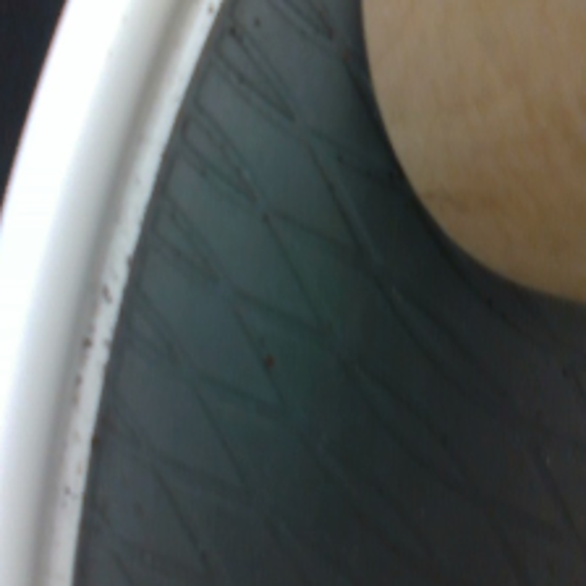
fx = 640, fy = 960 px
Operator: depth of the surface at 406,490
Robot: 4.0 inches or so.
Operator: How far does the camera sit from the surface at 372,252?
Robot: The surface at 372,252 sits about 3.9 inches away.
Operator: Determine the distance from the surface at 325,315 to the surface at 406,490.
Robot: About 0.9 inches apart.
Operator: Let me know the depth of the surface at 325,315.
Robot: Looks like 3.9 inches.
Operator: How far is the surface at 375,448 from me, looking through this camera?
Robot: Somewhere near 4.0 inches.
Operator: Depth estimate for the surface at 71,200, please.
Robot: The surface at 71,200 sits about 3.5 inches away.
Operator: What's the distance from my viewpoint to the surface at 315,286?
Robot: Its depth is about 3.9 inches.
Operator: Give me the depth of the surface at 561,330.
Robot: The depth is 4.0 inches.
